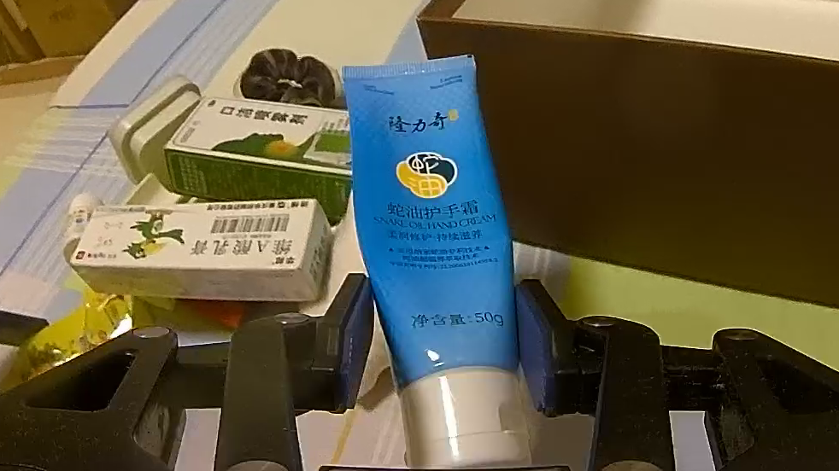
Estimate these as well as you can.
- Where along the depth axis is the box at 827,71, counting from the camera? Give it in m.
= 0.161
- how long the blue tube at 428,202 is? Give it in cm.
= 6.9
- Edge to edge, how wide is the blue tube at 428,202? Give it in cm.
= 3.4
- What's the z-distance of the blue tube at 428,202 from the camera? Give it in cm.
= 14.1
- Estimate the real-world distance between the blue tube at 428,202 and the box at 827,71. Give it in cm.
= 12.1
